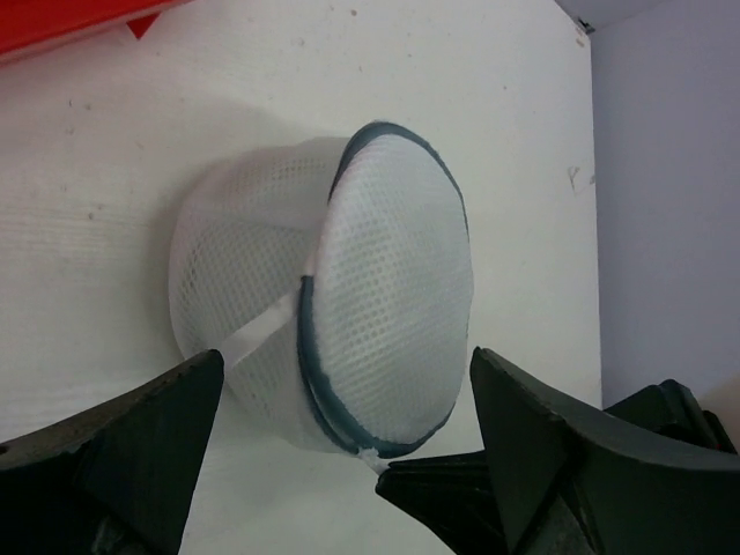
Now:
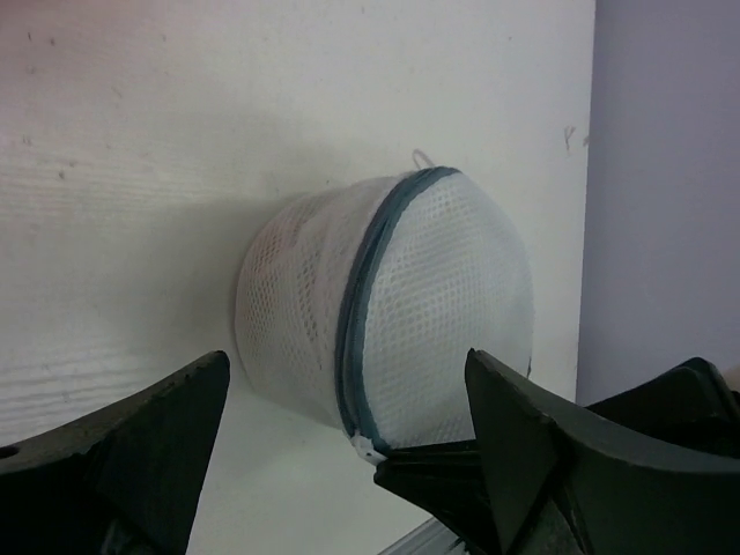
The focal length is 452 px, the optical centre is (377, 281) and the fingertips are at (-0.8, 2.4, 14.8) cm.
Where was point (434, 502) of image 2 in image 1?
[432, 516]
